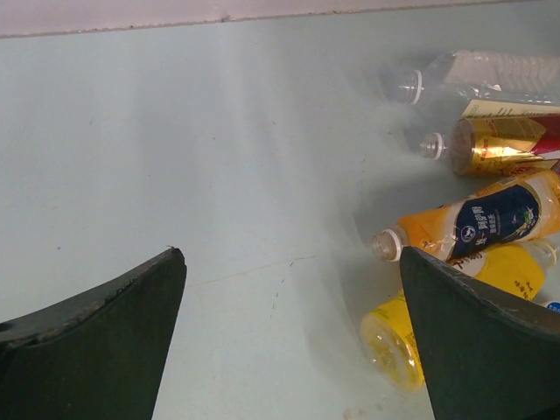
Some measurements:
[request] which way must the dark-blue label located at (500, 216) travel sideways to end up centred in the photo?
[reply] left
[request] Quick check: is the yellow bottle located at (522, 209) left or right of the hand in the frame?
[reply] right
